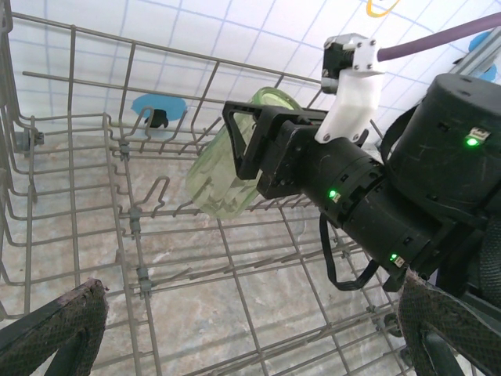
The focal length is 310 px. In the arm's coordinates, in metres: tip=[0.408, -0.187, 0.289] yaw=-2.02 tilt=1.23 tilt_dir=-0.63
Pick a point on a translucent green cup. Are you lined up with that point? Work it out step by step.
Translucent green cup: at (223, 176)
Going straight down, the gripper lands: below the image
Gap right in the image ≈ 0.033 m
Gap up in the image ≈ 0.178 m
Image right, in the arm's axes = (cos(yaw), sin(yaw)) = (cos(-2.02), sin(-2.02)) = (-0.434, -0.901)
Image up, in the arm's axes = (-sin(yaw), cos(yaw)) = (0.901, -0.434)
Move = gap right × image right + gap up × image up = 0.033 × (-0.434, -0.901) + 0.178 × (0.901, -0.434) = (0.146, -0.107) m
Goal = tip + move = (0.408, -0.187) + (0.146, -0.107) = (0.554, -0.294) m
Length of the move = √(0.146² + (-0.107)²) = 0.181 m
Lined up (within 0.02 m)? 0.181 ≥ 0.02, so no
